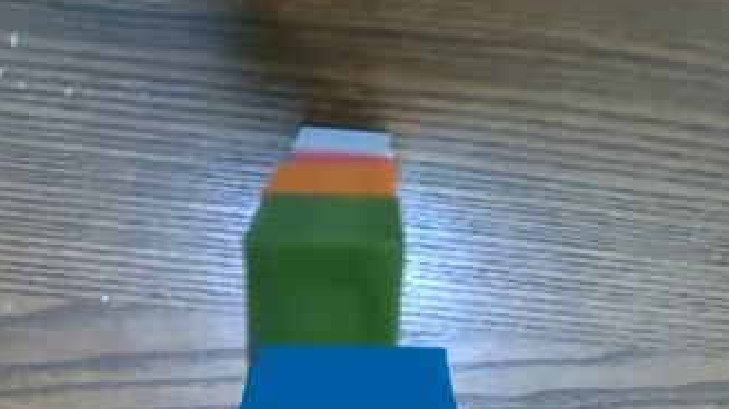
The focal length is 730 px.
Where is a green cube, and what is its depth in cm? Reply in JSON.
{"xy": [327, 238], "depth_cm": 11.7}
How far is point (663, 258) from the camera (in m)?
0.22
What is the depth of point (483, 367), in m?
0.24
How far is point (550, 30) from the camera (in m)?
0.20
